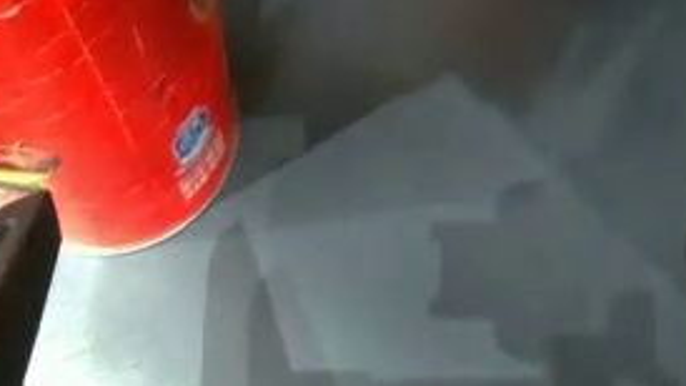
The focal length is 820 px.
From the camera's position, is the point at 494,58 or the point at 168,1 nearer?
the point at 168,1

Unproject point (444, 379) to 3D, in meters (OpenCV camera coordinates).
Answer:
(0.027, 0.051, 0.219)

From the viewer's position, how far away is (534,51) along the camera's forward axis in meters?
0.249

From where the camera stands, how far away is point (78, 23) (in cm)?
11.3

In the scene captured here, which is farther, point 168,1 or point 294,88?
point 294,88

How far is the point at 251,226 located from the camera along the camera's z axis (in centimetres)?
22.7

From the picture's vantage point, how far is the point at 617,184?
23.8 cm

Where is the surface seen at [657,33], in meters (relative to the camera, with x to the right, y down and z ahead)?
(0.095, -0.048, 0.253)

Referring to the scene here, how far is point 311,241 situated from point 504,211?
0.181ft

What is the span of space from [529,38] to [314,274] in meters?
0.097

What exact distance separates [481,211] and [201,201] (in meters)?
0.078

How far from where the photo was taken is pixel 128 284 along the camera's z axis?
0.724ft

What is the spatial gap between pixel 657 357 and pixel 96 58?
16.8 centimetres

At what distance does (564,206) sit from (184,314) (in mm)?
111

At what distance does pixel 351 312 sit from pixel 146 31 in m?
0.115

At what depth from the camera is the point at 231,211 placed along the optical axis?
228 millimetres

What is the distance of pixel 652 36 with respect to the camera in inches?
9.95

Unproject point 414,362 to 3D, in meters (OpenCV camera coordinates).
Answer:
(0.019, 0.046, 0.220)

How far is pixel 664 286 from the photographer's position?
228 millimetres

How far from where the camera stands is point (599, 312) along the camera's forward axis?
8.91 inches

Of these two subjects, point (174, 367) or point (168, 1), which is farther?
point (174, 367)
